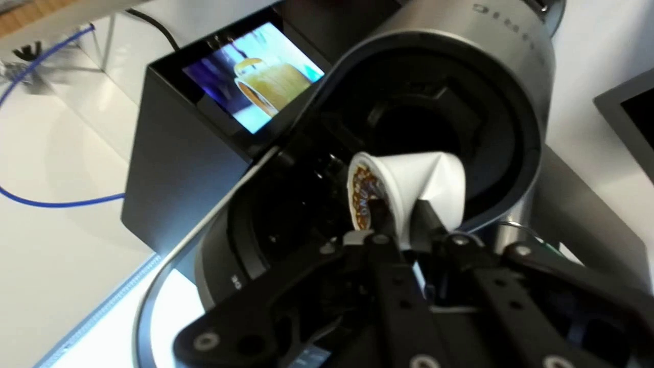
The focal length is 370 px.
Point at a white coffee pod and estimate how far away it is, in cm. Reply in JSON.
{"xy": [402, 179], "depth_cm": 16.1}
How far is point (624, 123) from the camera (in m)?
0.412
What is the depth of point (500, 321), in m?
0.083
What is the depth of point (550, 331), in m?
0.078
